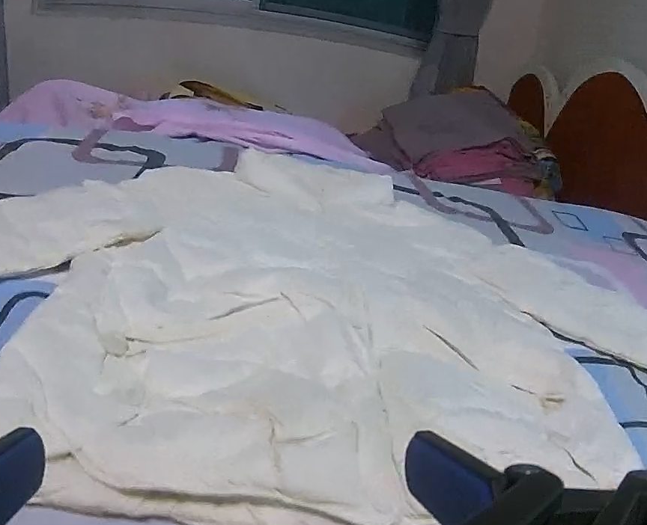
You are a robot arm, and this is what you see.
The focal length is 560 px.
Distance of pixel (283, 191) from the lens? 0.72 m
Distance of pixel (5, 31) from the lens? 1.78 m
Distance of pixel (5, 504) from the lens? 0.10 m
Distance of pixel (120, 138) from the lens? 0.86 m
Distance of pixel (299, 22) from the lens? 2.06 m
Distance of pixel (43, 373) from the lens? 0.33 m
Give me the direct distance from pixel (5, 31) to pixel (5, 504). 2.24 m
